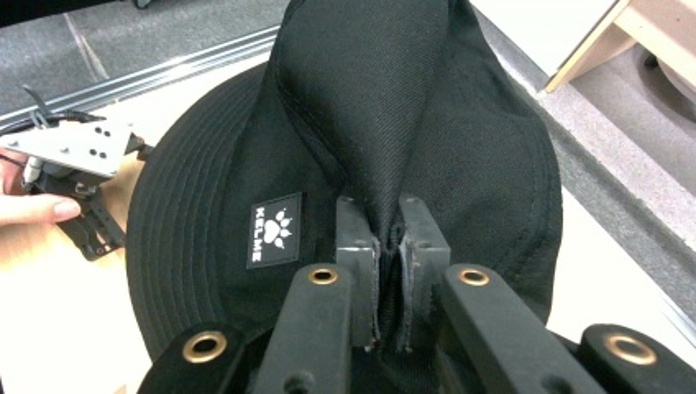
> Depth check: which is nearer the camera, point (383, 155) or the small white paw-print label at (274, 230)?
point (383, 155)
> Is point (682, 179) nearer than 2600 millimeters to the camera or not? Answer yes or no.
yes
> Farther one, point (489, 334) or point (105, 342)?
point (105, 342)
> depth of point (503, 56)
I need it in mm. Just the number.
1489
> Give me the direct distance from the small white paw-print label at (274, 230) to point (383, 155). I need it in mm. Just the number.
65
